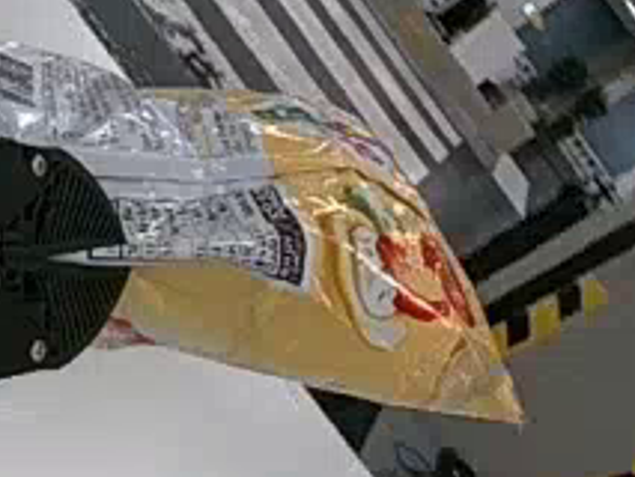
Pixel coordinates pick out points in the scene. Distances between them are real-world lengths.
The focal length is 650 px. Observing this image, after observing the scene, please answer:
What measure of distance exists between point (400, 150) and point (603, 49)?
9582mm

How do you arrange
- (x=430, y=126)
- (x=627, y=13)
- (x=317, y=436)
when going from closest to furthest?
(x=317, y=436) < (x=430, y=126) < (x=627, y=13)

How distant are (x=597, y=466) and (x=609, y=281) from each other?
0.642m

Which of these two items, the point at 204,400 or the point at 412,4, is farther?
the point at 412,4

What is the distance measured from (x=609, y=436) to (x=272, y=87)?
201.9cm

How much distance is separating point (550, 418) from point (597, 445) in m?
0.172

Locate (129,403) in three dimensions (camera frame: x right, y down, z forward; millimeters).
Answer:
(-129, 114, 443)

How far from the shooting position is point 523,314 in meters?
2.105

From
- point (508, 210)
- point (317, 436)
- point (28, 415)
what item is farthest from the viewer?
point (508, 210)

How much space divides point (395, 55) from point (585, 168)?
8.039 m

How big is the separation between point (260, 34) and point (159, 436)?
10.236ft

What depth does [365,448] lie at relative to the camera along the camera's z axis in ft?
6.426

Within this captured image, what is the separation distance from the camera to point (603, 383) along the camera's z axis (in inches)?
81.10

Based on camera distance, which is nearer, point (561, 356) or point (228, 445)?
point (228, 445)

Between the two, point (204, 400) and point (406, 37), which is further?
point (406, 37)

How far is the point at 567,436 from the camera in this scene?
2.147 metres

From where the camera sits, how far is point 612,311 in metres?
1.993

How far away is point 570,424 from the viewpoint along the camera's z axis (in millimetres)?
2132

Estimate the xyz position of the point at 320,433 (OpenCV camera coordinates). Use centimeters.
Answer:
(0.3, 18.3, 60.2)

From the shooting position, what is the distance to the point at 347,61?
4.356 meters

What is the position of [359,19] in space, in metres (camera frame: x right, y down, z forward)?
(0.347, -1.820, 5.418)

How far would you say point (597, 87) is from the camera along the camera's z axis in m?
12.156

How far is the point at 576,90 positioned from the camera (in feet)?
40.384
